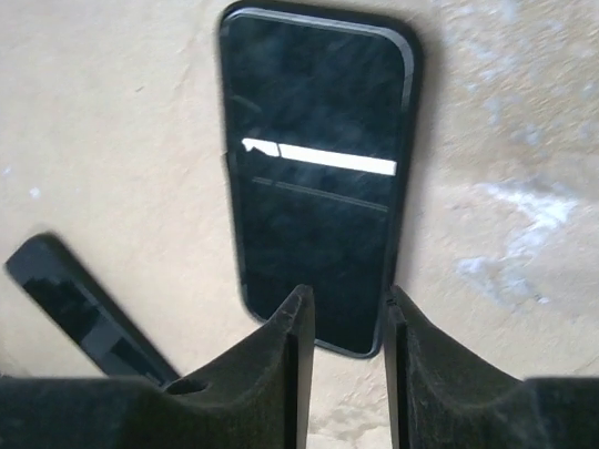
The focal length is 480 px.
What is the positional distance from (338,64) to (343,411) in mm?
194

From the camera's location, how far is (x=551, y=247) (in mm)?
165

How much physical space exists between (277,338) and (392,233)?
0.316 feet

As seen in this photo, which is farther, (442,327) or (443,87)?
(442,327)

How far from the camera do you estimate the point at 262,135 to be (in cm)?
19.0

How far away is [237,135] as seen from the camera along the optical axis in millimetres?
196

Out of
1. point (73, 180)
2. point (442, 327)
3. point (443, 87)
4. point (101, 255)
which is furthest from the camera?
point (101, 255)

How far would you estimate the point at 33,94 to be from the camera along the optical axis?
261 millimetres

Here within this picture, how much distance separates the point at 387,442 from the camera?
0.265 meters

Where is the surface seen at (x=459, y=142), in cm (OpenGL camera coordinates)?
(5.6, 2.9, -16.4)

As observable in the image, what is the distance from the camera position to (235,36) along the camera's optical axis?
175mm

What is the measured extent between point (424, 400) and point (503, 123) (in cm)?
11.7

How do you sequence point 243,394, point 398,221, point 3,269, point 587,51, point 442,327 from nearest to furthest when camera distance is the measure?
point 243,394 < point 587,51 < point 398,221 < point 442,327 < point 3,269

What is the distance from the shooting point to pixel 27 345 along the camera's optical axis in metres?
0.430

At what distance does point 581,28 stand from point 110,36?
18.4 centimetres

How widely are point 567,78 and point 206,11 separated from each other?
13.0cm

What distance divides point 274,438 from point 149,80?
0.611 feet

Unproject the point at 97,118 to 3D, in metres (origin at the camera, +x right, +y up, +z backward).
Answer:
(-0.097, 0.051, -0.247)

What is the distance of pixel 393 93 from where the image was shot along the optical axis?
0.157 m

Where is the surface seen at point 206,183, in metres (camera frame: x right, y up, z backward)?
(-0.043, 0.019, -0.233)

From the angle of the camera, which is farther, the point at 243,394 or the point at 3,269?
the point at 3,269

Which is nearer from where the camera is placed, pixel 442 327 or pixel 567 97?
pixel 567 97

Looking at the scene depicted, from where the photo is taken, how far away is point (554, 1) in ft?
0.432
